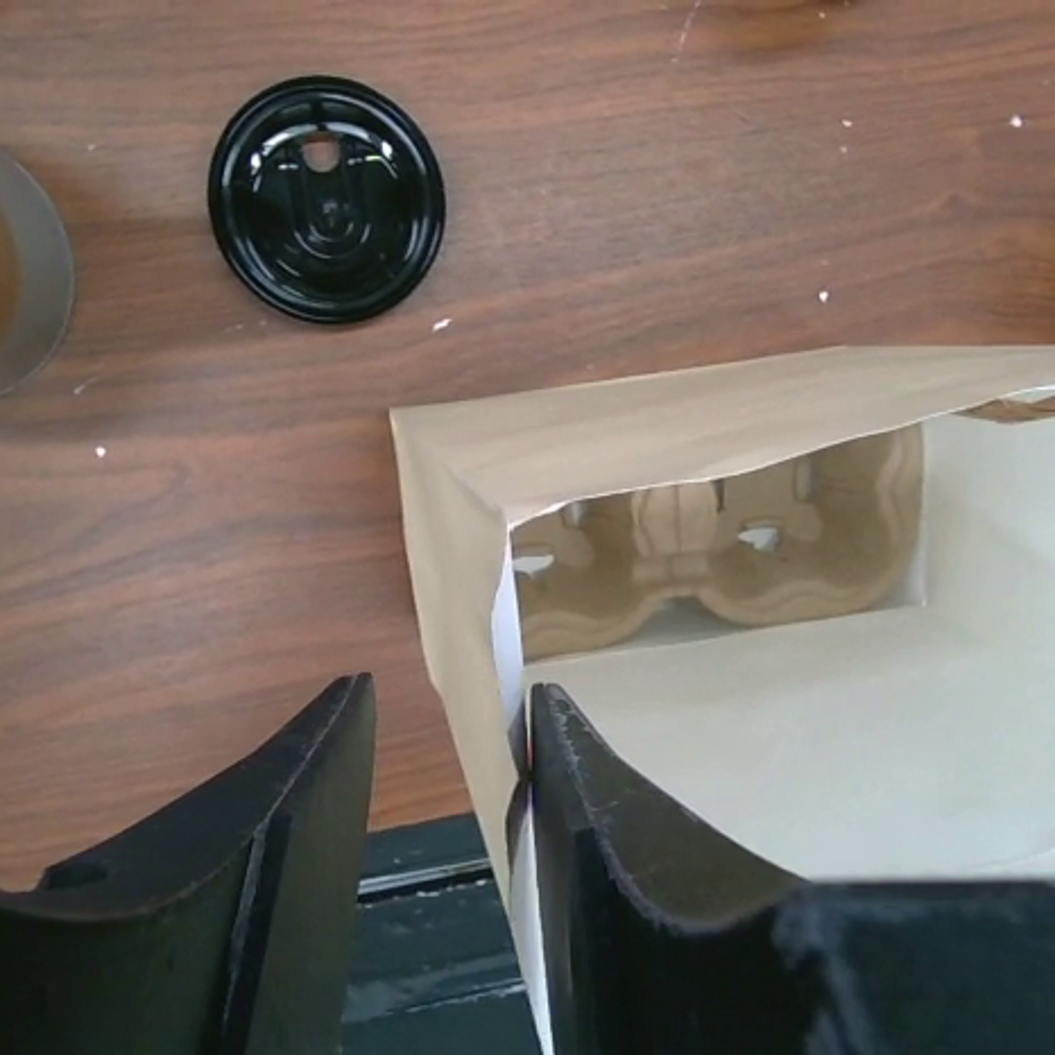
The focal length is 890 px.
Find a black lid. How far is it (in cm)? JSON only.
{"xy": [327, 182], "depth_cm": 34.6}
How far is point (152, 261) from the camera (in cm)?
35.1
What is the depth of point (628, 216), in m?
0.377
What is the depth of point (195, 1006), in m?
0.055
